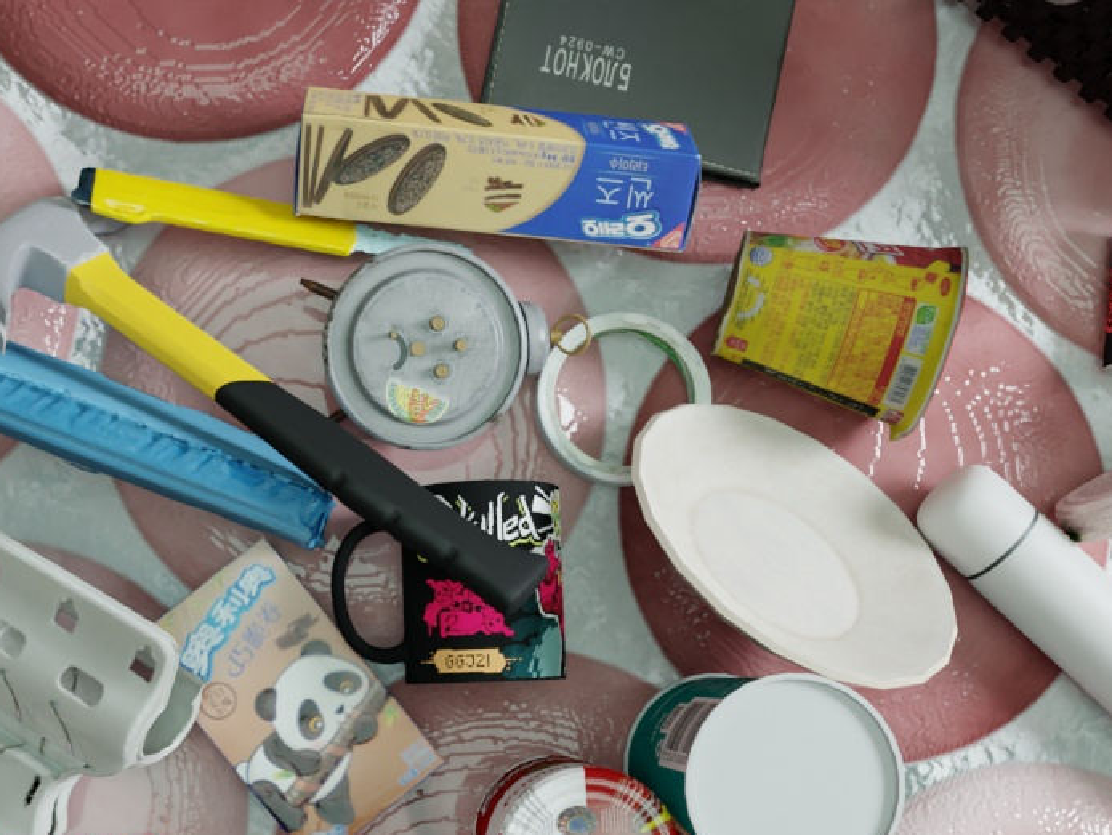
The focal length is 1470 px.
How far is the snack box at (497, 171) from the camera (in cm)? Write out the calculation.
Edge pixels: (300, 150), (699, 189)
Physical size ≈ 20.9 cm
Apparent size = √((699 - 300)² + (189 - 150)²) = 401 px
Depth = focal length × physical size / apparent size = 1470 × 20.9 / 401 = 76.6 cm
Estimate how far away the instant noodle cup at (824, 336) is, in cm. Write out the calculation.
Edge pixels: (730, 276), (949, 349)
Physical size ≈ 12.1 cm
Apparent size = √((949 - 730)² + (349 - 276)²) = 231 px
Depth = focal length × physical size / apparent size = 1470 × 12.1 / 231 = 77.0 cm
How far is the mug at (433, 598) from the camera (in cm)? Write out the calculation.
Edge pixels: (329, 581), (563, 581)
Physical size ≈ 11.9 cm
Apparent size = 563 - 329 = 234 px
Depth = focal length × physical size / apparent size = 1470 × 11.9 / 234 = 74.8 cm
